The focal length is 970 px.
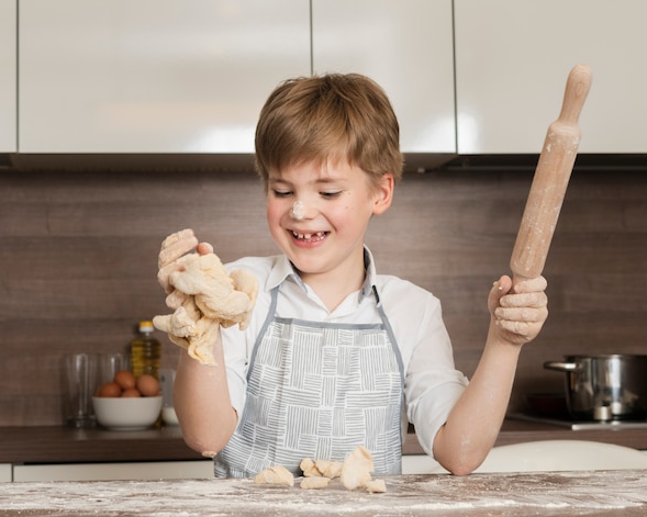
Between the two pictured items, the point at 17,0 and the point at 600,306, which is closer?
the point at 17,0

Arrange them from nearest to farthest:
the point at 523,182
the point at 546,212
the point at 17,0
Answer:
the point at 546,212 → the point at 17,0 → the point at 523,182

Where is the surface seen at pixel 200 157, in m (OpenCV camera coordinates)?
(-0.27, -0.22, 2.12)

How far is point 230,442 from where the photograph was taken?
129cm

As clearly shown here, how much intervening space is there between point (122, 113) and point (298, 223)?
3.21 feet

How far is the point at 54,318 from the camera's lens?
2325 millimetres

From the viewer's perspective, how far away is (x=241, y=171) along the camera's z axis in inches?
93.2

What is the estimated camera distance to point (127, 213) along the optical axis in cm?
234

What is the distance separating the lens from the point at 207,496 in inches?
34.8

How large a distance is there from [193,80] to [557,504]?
146 centimetres

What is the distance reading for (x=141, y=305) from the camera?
233 centimetres

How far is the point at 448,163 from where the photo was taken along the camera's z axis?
2.25 meters

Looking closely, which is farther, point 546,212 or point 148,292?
point 148,292

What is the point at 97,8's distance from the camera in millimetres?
2053

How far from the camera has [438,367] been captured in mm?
1317

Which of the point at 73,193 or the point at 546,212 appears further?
the point at 73,193

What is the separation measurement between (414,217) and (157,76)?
730 millimetres

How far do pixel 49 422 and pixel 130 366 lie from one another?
0.76 feet

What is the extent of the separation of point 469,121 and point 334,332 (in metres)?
0.93

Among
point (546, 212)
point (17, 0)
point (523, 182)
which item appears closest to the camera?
point (546, 212)

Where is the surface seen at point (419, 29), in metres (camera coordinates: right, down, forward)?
(0.21, -0.50, 2.11)

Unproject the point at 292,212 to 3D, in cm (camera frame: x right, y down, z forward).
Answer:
(-4, -6, 117)

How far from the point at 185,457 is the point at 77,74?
32.8 inches
